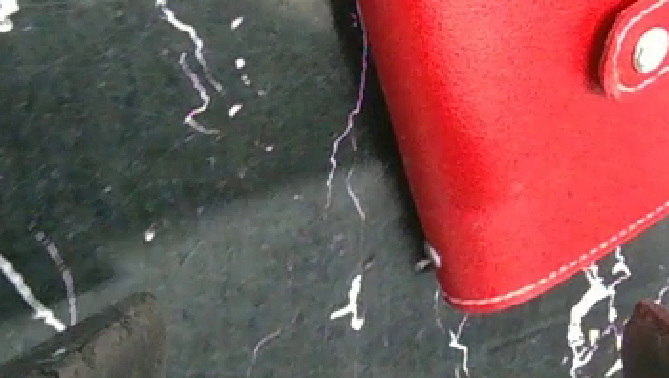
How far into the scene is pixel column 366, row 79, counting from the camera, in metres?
~0.167 m

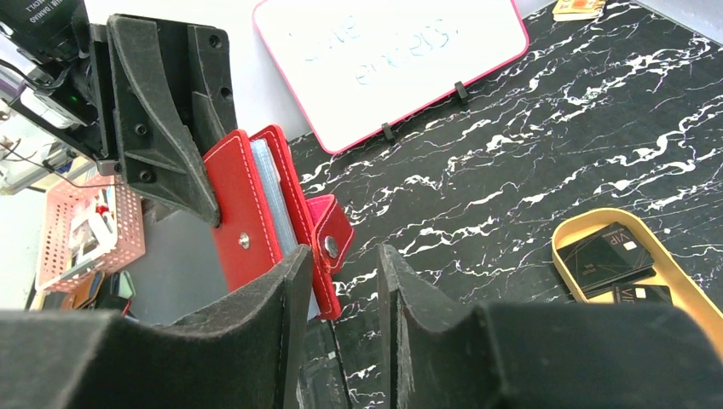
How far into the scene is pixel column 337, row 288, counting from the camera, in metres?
~0.576 m

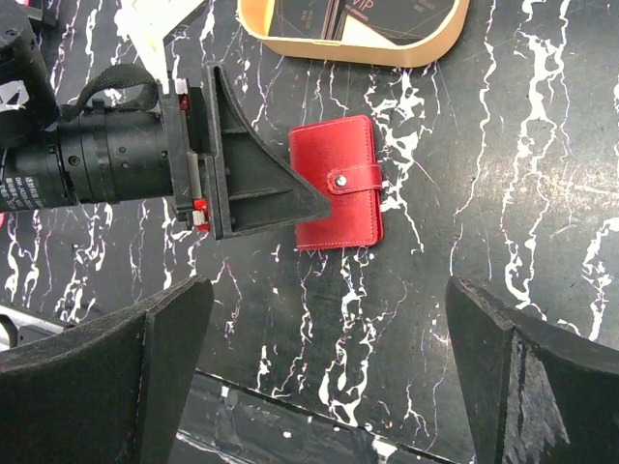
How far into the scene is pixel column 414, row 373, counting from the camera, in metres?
~0.328 m

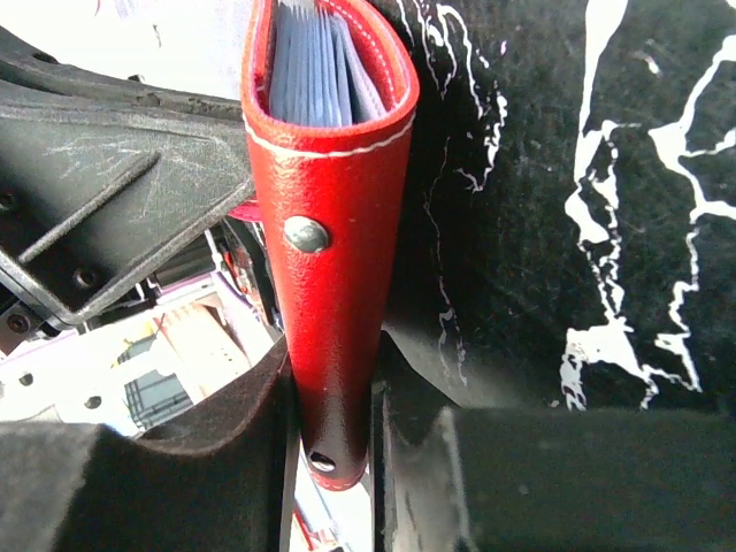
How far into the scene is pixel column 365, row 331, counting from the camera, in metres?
~0.093 m

